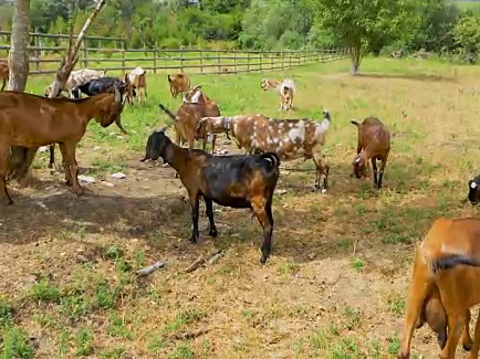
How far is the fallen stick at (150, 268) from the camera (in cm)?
607.8
